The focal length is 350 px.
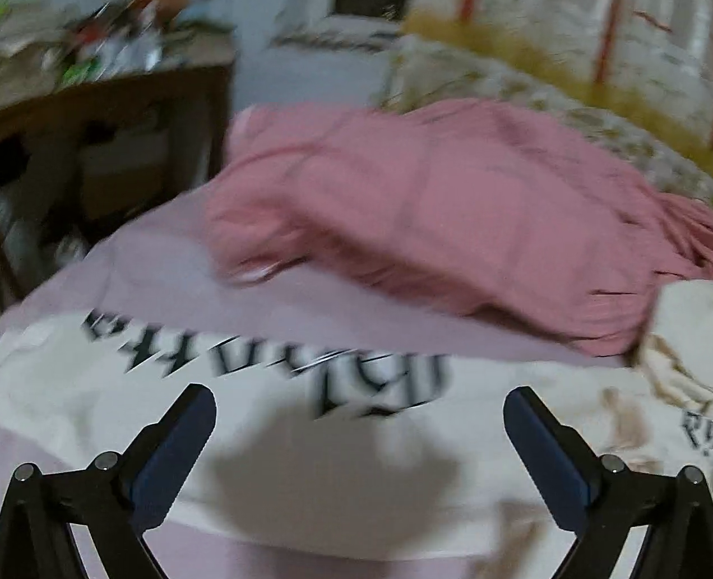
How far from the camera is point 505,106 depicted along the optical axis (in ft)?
1.56

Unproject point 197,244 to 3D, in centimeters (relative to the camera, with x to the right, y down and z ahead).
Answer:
(-21.2, -5.9, 42.2)

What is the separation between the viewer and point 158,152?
1063mm

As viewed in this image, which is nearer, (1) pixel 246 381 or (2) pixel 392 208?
(1) pixel 246 381

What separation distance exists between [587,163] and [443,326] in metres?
0.38

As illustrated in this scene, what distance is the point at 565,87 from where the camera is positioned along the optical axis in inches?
28.17

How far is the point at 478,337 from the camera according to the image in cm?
37.8

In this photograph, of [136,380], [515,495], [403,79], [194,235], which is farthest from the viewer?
[403,79]

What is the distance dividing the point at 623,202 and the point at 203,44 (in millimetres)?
1168

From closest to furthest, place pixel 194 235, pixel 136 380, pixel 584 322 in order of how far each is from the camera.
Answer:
pixel 136 380 → pixel 584 322 → pixel 194 235

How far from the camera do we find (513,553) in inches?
6.83

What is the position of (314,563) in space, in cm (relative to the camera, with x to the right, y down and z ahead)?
(-2.7, 17.8, 17.1)

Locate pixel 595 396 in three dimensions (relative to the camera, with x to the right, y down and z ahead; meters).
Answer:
(0.268, 0.120, 0.305)

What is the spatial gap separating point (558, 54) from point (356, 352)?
0.98 metres

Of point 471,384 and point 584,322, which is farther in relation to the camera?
point 584,322

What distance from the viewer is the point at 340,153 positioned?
323mm

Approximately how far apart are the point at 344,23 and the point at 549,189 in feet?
3.42

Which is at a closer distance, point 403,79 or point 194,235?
point 194,235

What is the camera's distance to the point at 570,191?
0.37 metres

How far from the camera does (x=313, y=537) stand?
18.2 cm

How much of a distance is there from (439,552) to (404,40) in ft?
3.27

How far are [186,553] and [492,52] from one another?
0.98m

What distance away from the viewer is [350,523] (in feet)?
0.64
